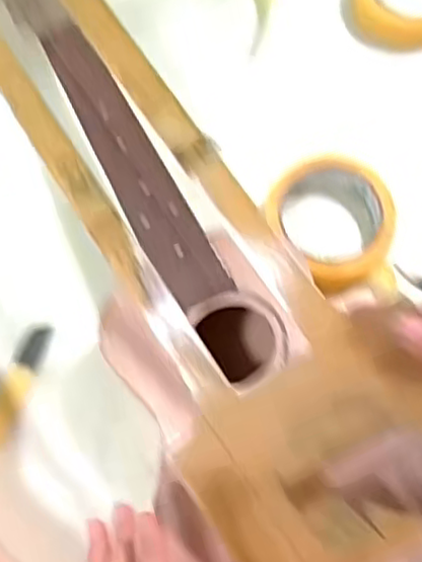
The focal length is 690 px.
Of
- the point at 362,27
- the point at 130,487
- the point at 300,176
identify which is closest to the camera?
the point at 130,487

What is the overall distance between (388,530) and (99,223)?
0.238 metres

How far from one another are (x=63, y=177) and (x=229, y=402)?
16.3 centimetres

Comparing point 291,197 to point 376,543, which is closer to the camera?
point 376,543

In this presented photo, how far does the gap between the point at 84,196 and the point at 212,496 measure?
0.619ft

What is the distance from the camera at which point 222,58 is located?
25.31 inches

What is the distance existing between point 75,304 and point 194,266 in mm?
115

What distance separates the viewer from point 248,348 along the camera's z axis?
0.518 meters

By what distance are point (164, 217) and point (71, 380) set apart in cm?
13.9

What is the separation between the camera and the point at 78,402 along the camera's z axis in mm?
506

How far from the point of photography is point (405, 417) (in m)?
0.359

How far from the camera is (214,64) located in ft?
2.115

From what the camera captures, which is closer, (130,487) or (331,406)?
(331,406)

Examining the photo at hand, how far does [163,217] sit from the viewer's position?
488 mm

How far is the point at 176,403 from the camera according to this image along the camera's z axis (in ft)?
1.442

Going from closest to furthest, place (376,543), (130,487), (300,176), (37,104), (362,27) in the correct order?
1. (376,543)
2. (37,104)
3. (130,487)
4. (300,176)
5. (362,27)

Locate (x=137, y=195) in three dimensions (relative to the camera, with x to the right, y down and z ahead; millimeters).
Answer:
(-52, -59, 498)

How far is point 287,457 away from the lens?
377 mm

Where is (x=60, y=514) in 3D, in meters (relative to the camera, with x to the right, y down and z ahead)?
(-0.110, 0.171, 0.494)

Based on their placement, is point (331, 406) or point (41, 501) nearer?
point (331, 406)

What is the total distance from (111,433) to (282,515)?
169mm

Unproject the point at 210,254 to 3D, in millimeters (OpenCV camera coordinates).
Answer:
(0, -18, 478)

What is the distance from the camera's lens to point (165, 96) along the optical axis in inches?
15.49
